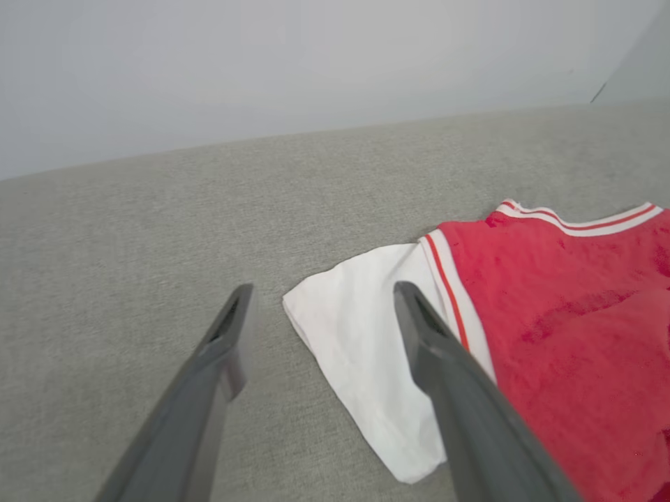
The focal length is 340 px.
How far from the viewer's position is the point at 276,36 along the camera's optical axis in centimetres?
36.8

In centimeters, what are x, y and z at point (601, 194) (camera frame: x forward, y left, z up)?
(32.2, -25.5, 5.4)

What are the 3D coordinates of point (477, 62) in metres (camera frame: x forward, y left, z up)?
(0.485, -0.207, 0.274)

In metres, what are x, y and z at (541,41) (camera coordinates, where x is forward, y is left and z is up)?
(0.489, -0.307, 0.311)

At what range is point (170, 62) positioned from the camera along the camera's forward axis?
355mm

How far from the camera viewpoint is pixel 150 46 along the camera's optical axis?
33.6 cm

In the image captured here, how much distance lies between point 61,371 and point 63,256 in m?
0.091

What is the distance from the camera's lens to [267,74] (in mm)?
402

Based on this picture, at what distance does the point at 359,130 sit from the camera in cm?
35.8

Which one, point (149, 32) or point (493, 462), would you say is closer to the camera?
point (493, 462)

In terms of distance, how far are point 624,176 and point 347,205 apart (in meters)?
0.295

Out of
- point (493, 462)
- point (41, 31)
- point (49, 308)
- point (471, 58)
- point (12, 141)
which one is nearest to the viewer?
point (493, 462)

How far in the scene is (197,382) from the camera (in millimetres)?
69

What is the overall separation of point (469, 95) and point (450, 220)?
1.151 ft

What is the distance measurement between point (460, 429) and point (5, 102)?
0.491 meters

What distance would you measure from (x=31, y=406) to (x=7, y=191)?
20.5 centimetres

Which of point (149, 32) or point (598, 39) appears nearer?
point (149, 32)

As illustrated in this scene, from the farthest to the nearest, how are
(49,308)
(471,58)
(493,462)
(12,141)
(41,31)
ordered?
(471,58), (12,141), (41,31), (49,308), (493,462)

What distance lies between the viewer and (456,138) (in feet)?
1.190

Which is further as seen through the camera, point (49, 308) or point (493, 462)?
point (49, 308)

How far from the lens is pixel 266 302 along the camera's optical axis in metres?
0.237

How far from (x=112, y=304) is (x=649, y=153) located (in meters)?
0.553

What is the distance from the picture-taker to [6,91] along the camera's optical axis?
0.322 metres
